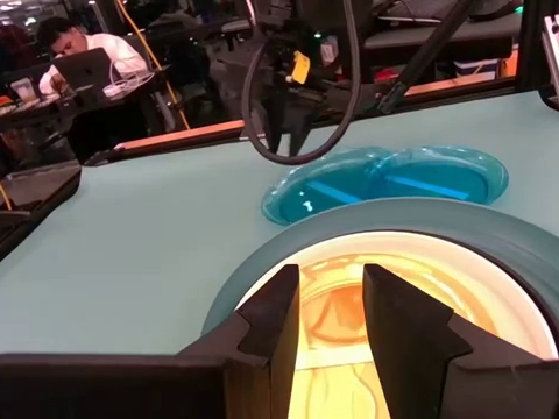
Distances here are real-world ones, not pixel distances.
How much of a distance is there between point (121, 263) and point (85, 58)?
2.089m

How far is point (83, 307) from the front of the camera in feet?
1.242

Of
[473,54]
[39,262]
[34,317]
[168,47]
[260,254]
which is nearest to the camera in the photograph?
[260,254]

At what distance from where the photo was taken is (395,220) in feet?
0.992

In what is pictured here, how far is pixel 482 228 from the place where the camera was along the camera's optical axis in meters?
0.273

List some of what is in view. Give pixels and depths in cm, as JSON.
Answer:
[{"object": "white plate", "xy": [483, 274], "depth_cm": 23.6}, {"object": "person", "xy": [82, 47], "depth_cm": 215.5}]

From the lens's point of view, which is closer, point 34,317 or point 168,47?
point 34,317

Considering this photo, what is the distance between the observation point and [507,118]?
498mm

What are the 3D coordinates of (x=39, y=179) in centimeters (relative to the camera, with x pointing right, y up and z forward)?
(-208.0, 25.7, 333.0)

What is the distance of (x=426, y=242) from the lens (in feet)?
0.873

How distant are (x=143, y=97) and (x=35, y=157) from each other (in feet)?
6.451

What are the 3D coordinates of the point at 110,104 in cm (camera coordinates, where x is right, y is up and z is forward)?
(-83.9, 52.3, 190.3)

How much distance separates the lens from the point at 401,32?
0.888 meters

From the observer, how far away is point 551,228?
31.3cm

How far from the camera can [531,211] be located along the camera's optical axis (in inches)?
13.28

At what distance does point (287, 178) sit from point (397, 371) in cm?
38.0

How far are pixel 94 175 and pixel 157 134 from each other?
1.661 metres

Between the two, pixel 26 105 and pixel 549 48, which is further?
pixel 26 105
